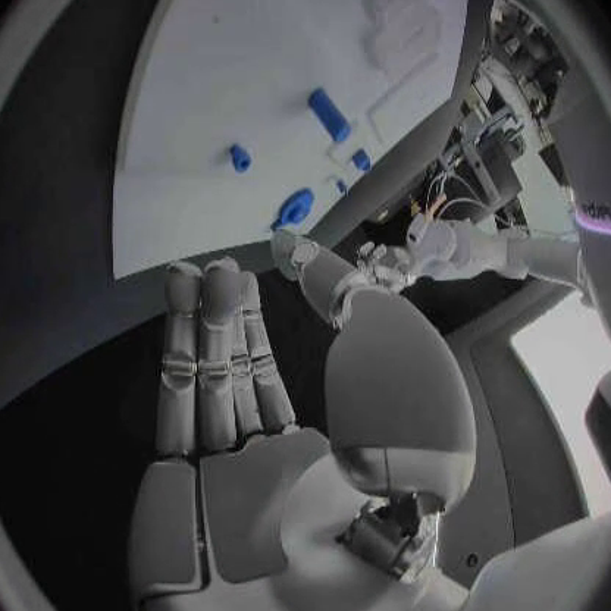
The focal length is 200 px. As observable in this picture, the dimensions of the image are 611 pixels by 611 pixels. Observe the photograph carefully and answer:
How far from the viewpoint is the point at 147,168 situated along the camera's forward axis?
0.303 ft

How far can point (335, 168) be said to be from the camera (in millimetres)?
274

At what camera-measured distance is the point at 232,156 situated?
5.07 inches

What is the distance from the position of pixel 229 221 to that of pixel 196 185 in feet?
0.271

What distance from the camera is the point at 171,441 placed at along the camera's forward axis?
2.52 inches

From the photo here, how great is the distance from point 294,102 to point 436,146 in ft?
1.961

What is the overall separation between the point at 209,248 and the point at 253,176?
10.1cm

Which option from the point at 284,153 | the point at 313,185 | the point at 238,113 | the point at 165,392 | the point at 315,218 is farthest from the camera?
the point at 315,218

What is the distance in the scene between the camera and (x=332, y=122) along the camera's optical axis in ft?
0.404

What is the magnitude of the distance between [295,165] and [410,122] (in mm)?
229

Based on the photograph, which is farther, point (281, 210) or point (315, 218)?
point (315, 218)

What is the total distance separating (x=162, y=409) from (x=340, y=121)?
0.178 metres

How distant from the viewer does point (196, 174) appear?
0.421 feet

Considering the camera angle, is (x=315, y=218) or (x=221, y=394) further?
(x=315, y=218)

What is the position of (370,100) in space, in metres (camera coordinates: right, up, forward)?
(0.075, 0.187, 0.174)

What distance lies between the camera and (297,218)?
0.303m

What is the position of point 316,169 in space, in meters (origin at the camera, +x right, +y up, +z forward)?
(0.016, 0.150, 0.249)

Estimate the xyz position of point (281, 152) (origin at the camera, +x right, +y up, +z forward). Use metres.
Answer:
(-0.024, 0.125, 0.178)

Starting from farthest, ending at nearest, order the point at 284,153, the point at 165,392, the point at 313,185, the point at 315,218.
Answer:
the point at 315,218, the point at 313,185, the point at 284,153, the point at 165,392

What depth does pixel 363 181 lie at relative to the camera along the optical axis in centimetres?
40.6

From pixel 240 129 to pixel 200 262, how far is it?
16.3 centimetres

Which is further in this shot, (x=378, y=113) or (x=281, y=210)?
(x=281, y=210)

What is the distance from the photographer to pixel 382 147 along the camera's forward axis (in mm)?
296
